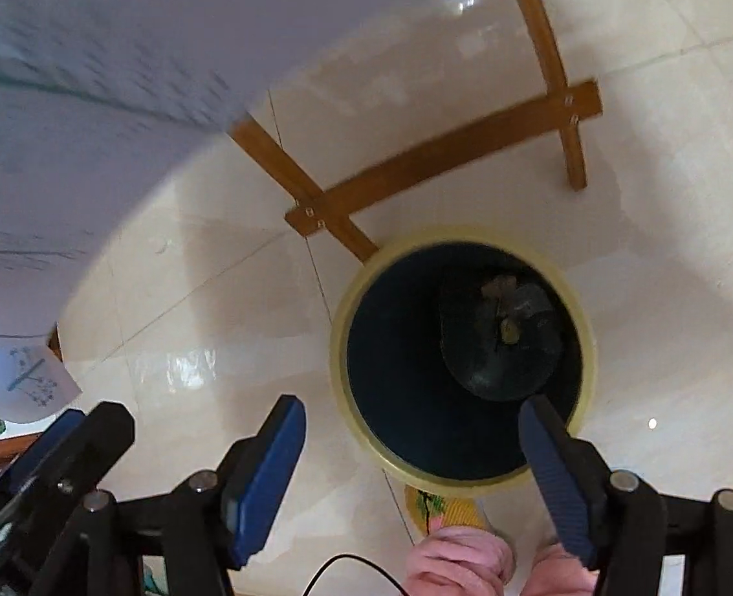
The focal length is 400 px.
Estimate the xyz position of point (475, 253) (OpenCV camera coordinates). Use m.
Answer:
(0.109, -0.045, 0.389)

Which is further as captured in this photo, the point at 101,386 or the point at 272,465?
the point at 101,386

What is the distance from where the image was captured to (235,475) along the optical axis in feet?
0.272

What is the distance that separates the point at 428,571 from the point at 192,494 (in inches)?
20.31

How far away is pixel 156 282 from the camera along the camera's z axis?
3.108ft

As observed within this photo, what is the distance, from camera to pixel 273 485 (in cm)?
9.2

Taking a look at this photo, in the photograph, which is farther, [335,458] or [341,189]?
[335,458]

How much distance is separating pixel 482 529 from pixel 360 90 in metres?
0.765

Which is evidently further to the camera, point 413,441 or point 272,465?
point 413,441

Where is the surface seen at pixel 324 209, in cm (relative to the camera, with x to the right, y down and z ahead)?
(-5.4, -11.0, 48.8)

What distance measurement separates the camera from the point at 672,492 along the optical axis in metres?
0.397

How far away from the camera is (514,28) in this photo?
20.08 inches

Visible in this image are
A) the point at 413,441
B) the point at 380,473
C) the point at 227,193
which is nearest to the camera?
the point at 413,441

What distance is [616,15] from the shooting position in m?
0.421

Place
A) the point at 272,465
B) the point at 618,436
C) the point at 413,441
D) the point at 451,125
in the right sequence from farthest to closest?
the point at 451,125 → the point at 618,436 → the point at 413,441 → the point at 272,465

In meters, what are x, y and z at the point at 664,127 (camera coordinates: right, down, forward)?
(0.414, -0.246, 0.404)

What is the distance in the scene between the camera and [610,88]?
44.0 cm

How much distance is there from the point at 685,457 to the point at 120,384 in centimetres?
142.0

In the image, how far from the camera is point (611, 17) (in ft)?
1.393

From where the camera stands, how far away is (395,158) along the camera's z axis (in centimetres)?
42.7

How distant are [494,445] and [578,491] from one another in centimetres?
35.7

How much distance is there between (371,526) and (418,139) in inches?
26.68

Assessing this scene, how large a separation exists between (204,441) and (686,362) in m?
0.978
